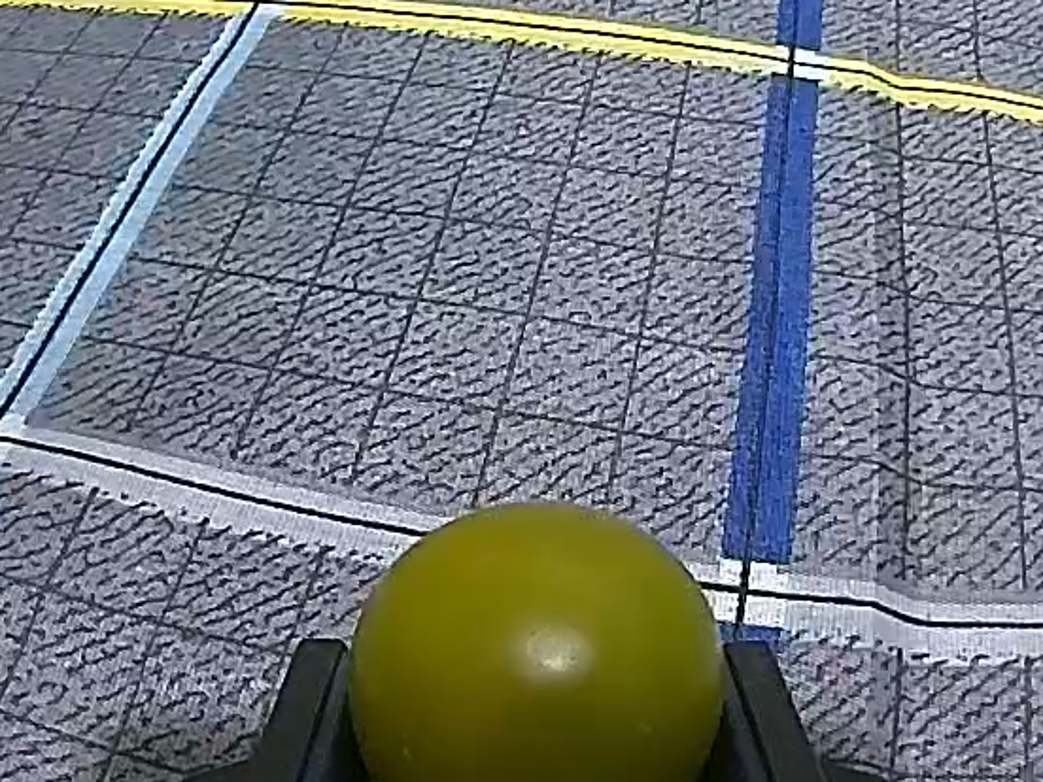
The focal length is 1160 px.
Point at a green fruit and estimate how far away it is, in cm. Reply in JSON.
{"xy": [539, 663], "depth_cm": 9.5}
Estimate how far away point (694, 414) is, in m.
0.155
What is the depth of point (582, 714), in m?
0.094
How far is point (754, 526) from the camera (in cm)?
14.3
